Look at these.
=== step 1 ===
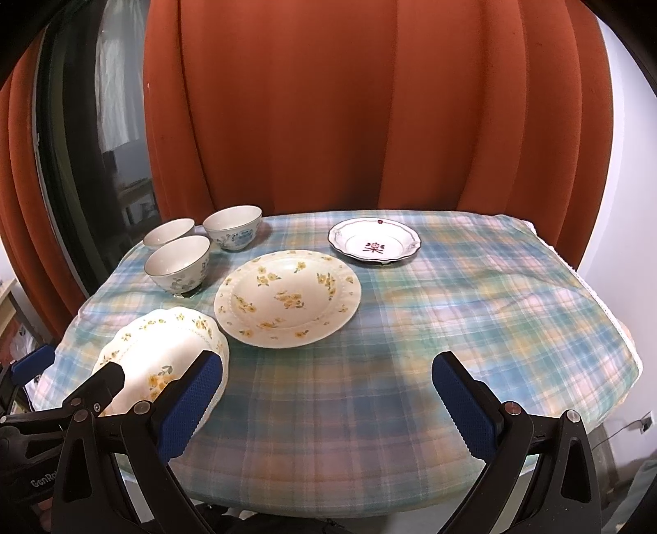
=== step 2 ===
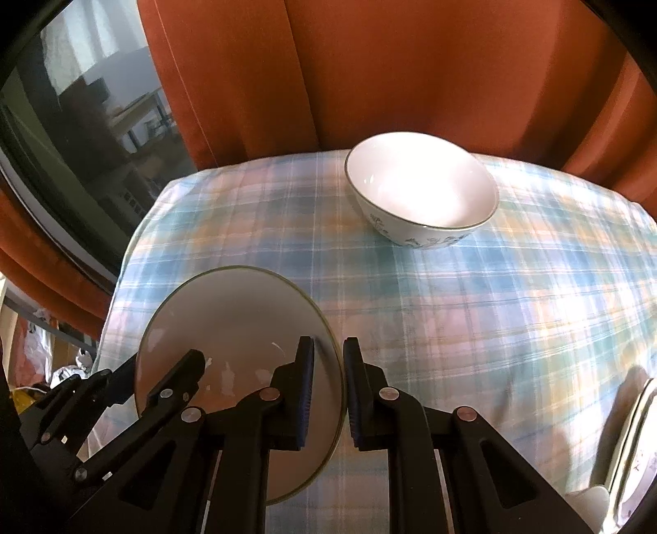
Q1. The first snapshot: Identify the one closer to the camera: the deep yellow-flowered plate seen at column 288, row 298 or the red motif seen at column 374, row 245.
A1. The deep yellow-flowered plate.

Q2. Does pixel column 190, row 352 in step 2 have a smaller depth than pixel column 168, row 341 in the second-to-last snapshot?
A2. Yes.

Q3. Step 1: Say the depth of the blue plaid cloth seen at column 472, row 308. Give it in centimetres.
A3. 34 cm.

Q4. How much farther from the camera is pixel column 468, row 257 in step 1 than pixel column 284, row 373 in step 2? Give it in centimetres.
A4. 37 cm.

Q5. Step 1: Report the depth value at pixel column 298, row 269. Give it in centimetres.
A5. 41 cm.

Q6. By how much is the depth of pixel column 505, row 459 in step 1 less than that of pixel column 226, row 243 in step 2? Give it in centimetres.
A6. 20 cm.

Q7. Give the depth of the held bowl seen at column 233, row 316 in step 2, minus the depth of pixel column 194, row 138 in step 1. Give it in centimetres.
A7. -32 cm.

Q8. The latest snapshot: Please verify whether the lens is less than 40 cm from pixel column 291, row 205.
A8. Yes.

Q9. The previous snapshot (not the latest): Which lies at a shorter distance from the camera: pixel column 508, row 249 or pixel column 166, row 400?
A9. Pixel column 166, row 400.

